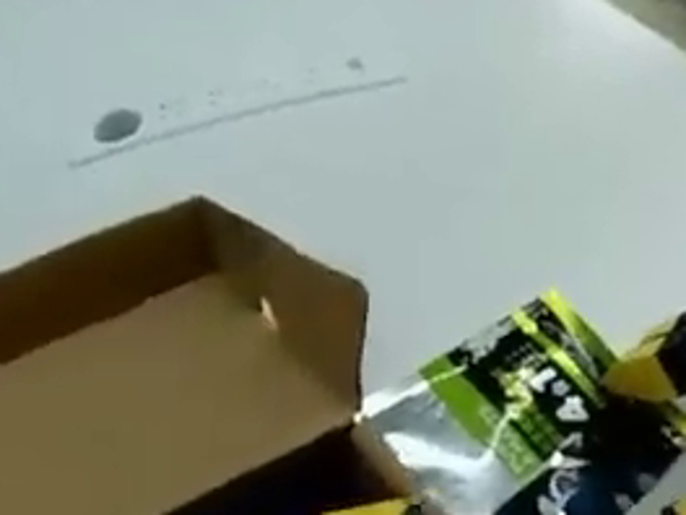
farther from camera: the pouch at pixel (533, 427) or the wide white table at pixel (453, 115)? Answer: The wide white table, by depth.
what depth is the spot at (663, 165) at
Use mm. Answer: Close to 408 millimetres.
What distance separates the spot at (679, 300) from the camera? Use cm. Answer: 30.5 centimetres from the camera.
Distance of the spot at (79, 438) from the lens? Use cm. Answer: Roughly 17.9 centimetres.
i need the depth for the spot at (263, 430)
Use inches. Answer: Approximately 6.3 inches.
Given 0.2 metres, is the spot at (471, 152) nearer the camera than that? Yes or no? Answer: No.
